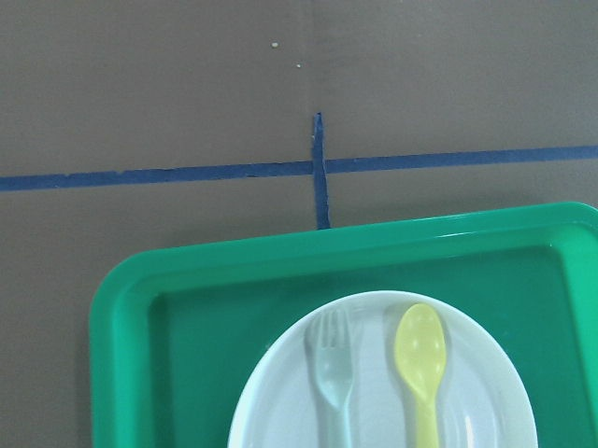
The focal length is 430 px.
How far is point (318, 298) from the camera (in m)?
0.285
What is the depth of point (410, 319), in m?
0.274
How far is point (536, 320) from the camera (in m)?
0.298
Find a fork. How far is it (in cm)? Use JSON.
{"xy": [329, 333], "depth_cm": 27.1}
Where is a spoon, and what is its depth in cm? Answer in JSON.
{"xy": [420, 349], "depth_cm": 27.3}
